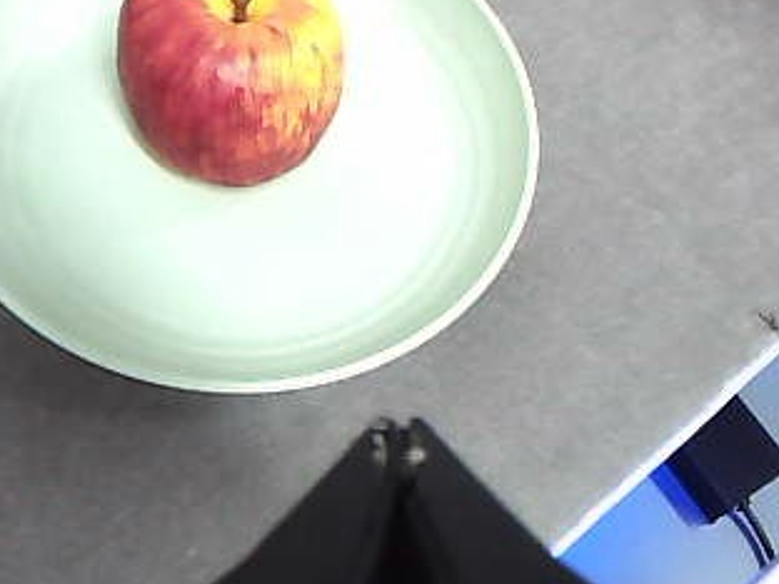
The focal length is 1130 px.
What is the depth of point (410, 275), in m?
0.378
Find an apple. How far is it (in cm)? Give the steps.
Pixel: (233, 63)
Opposite edges: (118, 63), (343, 63)
Apparent size = 343 - 118 = 225 px
True size: about 7.1 cm
Depth = focal length * true size / apparent size = 1130 * 7.1 / 225 = 35.7 cm
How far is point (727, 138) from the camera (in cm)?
43.2
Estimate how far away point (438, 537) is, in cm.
9.9
